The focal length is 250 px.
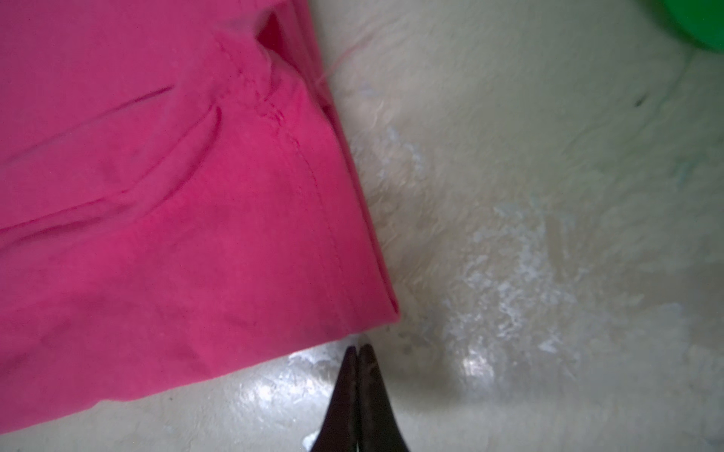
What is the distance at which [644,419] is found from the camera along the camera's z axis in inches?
3.58

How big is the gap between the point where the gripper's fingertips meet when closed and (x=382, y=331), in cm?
1.6

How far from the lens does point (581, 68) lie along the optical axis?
0.086 m

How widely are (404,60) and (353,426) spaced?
10.9 centimetres

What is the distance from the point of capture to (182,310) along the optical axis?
0.339ft

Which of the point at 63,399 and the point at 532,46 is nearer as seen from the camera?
the point at 532,46

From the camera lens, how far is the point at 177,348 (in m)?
0.104

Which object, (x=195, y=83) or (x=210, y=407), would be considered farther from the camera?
(x=210, y=407)

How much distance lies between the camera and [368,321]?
0.097m

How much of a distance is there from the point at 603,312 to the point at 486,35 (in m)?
0.102

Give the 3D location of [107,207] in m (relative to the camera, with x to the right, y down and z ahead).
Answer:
(-0.097, -0.006, 0.098)

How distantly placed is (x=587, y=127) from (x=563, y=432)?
10.5 centimetres

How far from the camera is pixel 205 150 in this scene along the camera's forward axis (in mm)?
93

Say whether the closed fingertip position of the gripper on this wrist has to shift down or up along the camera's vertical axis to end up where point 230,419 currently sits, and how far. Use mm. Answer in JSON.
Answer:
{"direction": "down", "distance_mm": 29}

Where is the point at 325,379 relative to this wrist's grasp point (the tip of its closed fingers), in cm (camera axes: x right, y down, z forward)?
(-1.2, 0.9, 0.9)

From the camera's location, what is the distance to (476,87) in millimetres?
91

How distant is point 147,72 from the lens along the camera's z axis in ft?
0.317

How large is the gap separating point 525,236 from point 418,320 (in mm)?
49

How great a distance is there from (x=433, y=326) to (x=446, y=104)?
7.8 centimetres

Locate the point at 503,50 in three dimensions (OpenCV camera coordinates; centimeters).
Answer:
(5.1, -5.7, 8.9)

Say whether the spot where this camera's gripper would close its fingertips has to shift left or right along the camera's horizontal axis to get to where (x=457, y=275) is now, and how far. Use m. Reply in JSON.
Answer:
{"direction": "right", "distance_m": 0.038}

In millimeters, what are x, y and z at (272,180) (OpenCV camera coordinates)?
(-32, -15, 94)

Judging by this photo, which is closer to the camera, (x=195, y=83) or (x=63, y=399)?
(x=195, y=83)

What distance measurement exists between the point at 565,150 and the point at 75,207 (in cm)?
18.5

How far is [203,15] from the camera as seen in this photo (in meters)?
0.093
